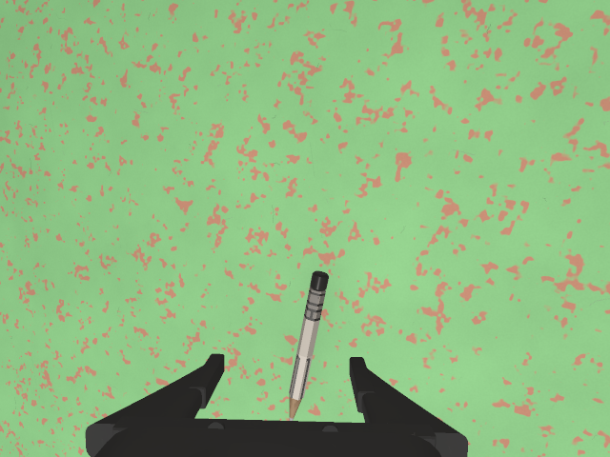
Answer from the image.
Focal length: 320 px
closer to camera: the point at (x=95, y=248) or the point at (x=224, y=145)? The point at (x=224, y=145).
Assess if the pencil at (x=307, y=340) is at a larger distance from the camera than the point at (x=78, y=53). No.
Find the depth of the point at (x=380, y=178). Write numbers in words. Fifteen centimetres.
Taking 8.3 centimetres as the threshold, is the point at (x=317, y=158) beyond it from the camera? Yes.
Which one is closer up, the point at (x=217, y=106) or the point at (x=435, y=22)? The point at (x=435, y=22).
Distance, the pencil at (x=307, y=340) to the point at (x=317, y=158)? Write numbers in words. Nine centimetres.
